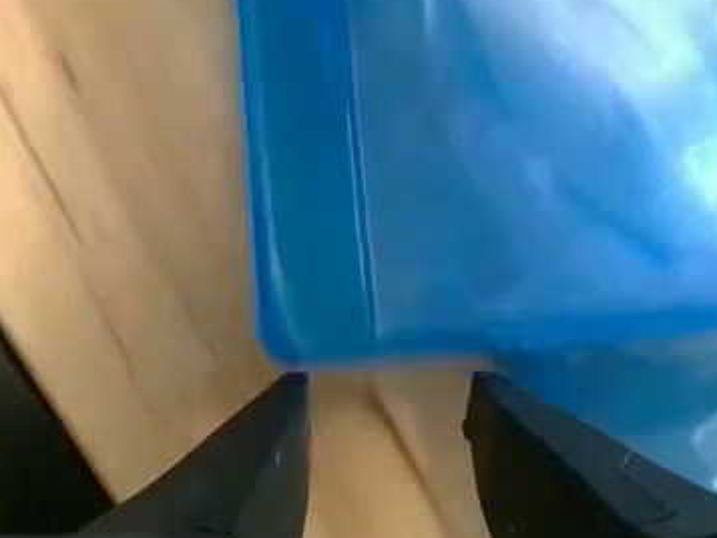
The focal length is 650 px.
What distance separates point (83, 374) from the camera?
10.8 cm

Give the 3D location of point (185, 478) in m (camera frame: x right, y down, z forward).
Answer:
(-0.018, 0.022, 0.066)

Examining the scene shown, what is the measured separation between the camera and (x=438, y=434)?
0.421 feet

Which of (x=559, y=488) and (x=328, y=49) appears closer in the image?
(x=559, y=488)

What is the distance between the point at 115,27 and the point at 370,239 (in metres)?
0.060

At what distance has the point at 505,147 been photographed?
5.04 inches

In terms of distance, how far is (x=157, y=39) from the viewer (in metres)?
0.118

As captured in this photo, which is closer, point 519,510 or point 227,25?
point 519,510

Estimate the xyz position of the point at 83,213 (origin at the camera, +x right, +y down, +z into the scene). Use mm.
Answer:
(-48, -10, 110)

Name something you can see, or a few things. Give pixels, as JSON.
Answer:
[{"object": "case", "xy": [583, 143]}]

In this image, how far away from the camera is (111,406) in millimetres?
109

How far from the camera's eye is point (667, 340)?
5.19 inches

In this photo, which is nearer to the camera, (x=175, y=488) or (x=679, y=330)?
(x=175, y=488)

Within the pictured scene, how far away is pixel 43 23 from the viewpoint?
111 millimetres

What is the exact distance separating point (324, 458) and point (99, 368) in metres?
0.044

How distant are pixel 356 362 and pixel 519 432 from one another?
1.74 inches

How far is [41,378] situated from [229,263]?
0.038m

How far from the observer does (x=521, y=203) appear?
12.8cm
